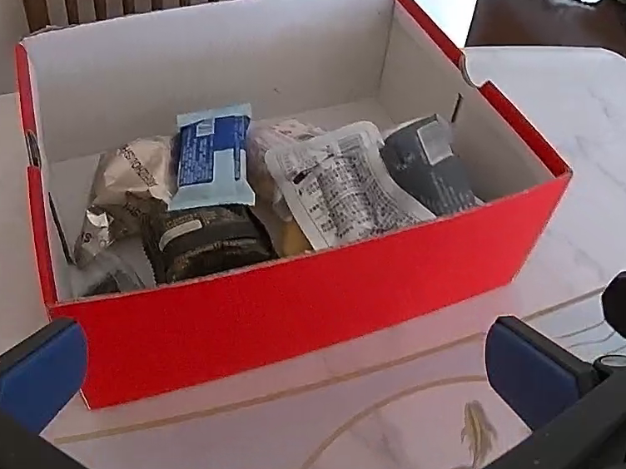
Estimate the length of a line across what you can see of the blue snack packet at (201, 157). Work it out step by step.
Real size ≈ 4.5 cm
Endpoints: (176, 159), (246, 155)
Apparent size = √((246 - 176)² + (159 - 155)²) = 70 px
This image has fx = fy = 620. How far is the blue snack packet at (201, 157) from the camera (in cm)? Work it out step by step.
Depth = focal length · real size / apparent size = 620 · 4.5 / 70 = 39.9 cm
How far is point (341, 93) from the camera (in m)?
0.501
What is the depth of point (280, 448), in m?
0.305
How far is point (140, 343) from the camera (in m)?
0.271
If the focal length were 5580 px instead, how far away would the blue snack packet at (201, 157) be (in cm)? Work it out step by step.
Depth = focal length · real size / apparent size = 5580 · 4.5 / 70 = 358.7 cm
